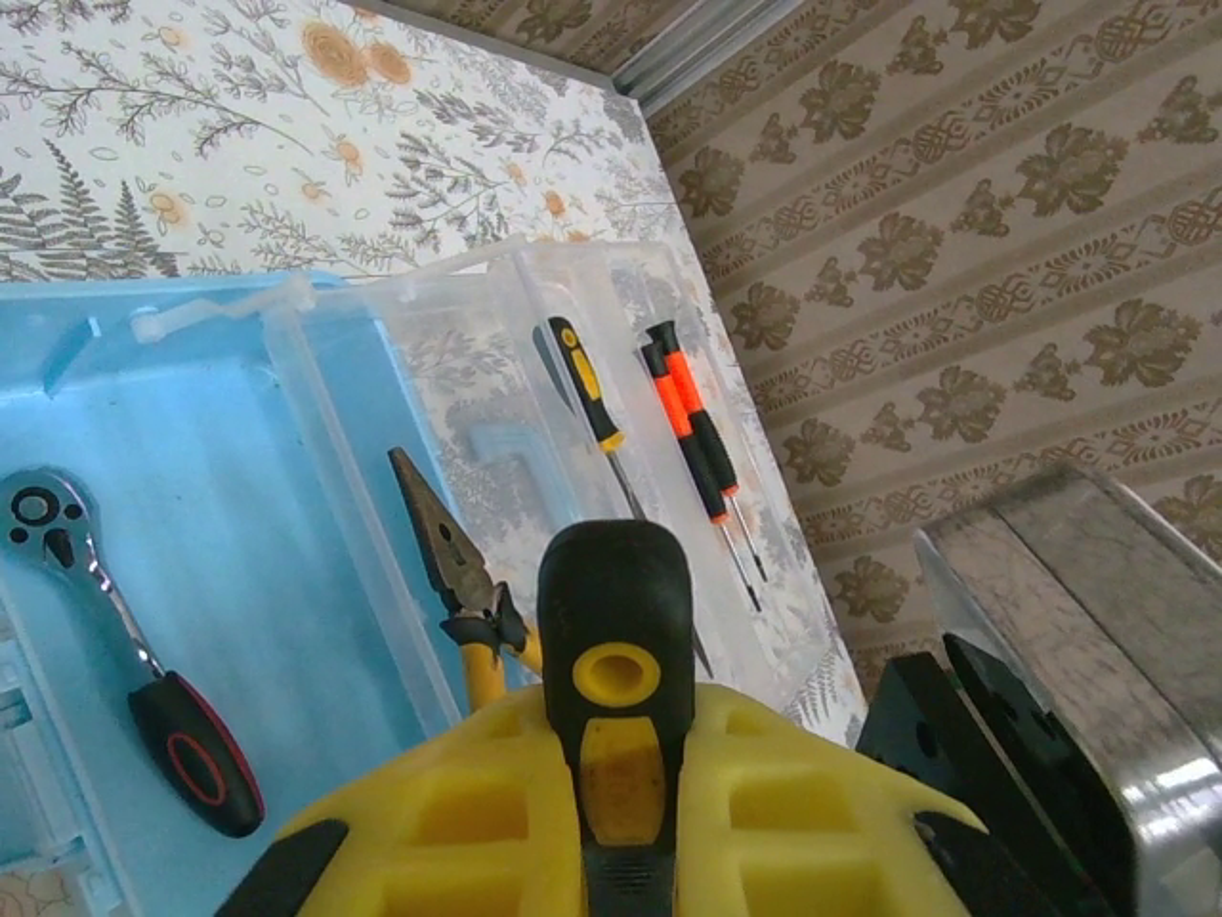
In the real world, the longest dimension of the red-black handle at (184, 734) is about 6.5 centimetres.
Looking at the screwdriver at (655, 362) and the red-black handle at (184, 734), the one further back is the screwdriver.
